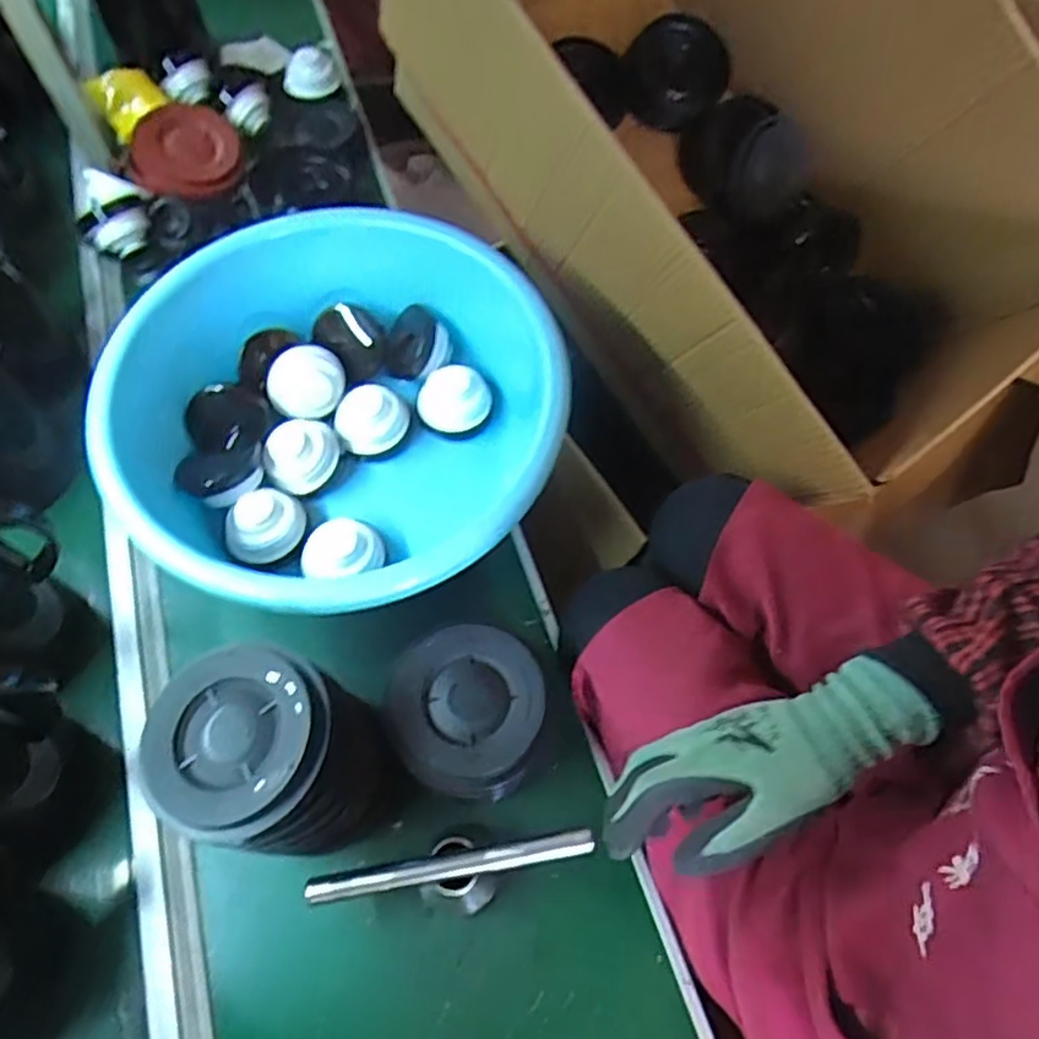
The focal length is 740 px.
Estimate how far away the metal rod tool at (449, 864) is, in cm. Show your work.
Opposite edges: (303, 894), (596, 842)
Actual span across the view ≈ 20.9 cm
Apparent span = √((596 − 303)² + (894 − 842)²) = 298 px
Distance = focal length × actual span ÷ apparent span = 740 × 20.9 ÷ 298 = 51.9 cm
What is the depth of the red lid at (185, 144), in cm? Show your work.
Opposite edges: (127, 151), (243, 152)
Actual span across the view ≈ 12.0 cm
Apparent span = √((243 − 127)² + (152 − 151)²) = 116 px
Distance = focal length × actual span ÷ apparent span = 740 × 12.0 ÷ 116 = 76.6 cm
